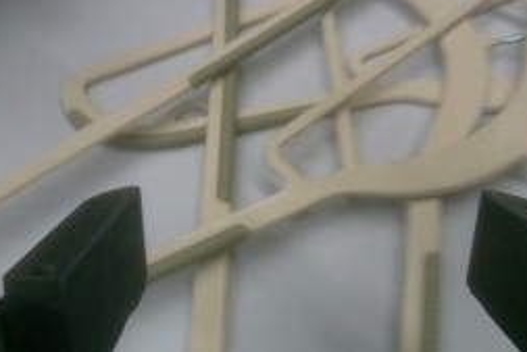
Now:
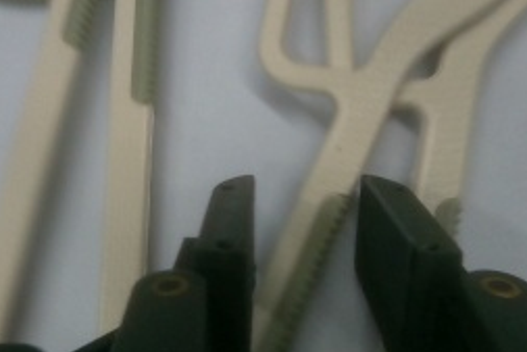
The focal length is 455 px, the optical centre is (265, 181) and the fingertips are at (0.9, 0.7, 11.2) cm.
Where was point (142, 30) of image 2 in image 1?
[223, 160]
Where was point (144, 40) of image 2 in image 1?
[224, 166]
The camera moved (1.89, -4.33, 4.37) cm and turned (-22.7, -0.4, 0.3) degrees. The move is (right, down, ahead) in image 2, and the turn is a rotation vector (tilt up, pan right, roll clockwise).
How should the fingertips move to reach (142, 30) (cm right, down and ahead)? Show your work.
Match in image 1: (223, 160)
Lens distortion: small
With the camera's turn undone = (223, 160) rotated by (22.7, 0.4, -0.3) degrees = (221, -34)
Parallax in x = 221 - 142 = 79 px
Pixels from centre = 221 - 265 = -44 px
Depth = (focal length · move right - pixels from centre · move ahead) / parallax = (455 · 1.89 - (-44) · 4.37) / 79 = (859.95 - (-192.28)) / 79 = 1052.23 / 79 = 13.3 cm
Right of the camera = (x - centre x) · depth / focal length = (142 - 265) · 13.3 / 455 = -3.6 cm
Down from the camera = (y - centre y) · depth / focal length = (30 - 181) · 13.3 / 455 = -4.4 cm
From the fingertips = (right, down, depth) - fingertips = (-3.6, -4.4, 13.3) - (0.9, 0.7, 11.2) = (-4.5, -5.1, 2.1) cm
Would the fingertips close on that exact spot? no
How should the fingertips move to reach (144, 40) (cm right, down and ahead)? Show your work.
Match in image 1: (224, 166)
Lens distortion: small
With the camera's turn undone = (224, 166) rotated by (22.7, 0.4, -0.3) degrees = (223, -27)
Parallax in x = 223 - 144 = 79 px
Pixels from centre = 223 - 265 = -42 px
Depth = (focal length · move right - pixels from centre · move ahead) / parallax = (455 · 1.89 - (-42) · 4.37) / 79 = (859.95 - (-183.54)) / 79 = 1043.49 / 79 = 13.2 cm
Right of the camera = (x - centre x) · depth / focal length = (144 - 265) · 13.2 / 455 = -3.5 cm
Down from the camera = (y - centre y) · depth / focal length = (40 - 181) · 13.2 / 455 = -4.1 cm
From the fingertips = (right, down, depth) - fingertips = (-3.5, -4.1, 13.2) - (0.9, 0.7, 11.2) = (-4.4, -4.8, 2.0) cm
Would the fingertips close on that exact spot? no
